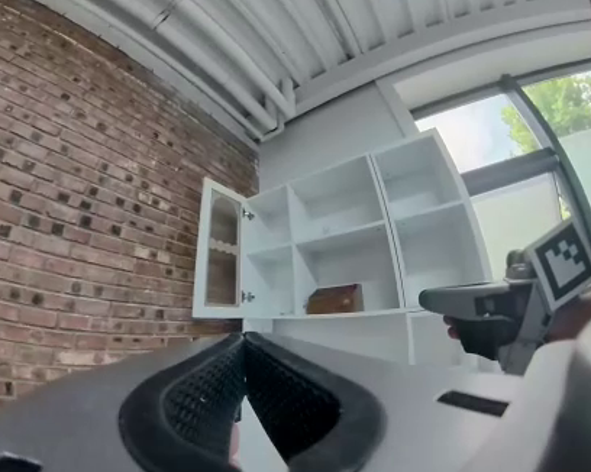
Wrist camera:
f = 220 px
If I'm looking through this camera, how far away is the door at <220, 251>?
=> 94.7 cm
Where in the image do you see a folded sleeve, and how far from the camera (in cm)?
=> I can't tell, because I don't see any folded sleeve.
